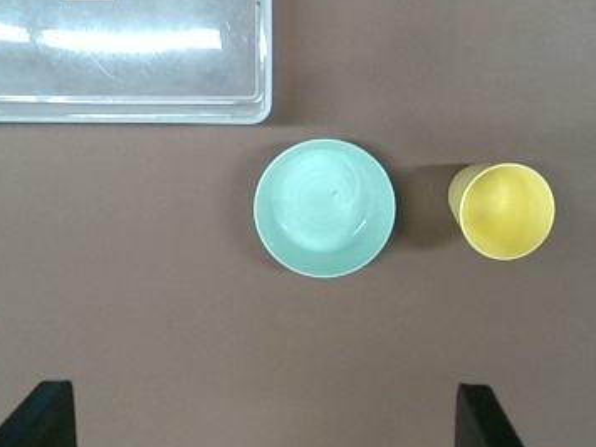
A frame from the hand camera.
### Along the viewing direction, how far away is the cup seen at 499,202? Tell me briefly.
Somewhere near 22.6 inches.

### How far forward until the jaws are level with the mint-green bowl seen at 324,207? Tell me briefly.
About 16.9 inches, forward only.

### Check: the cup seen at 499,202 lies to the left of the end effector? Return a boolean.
False

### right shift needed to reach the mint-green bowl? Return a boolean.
True

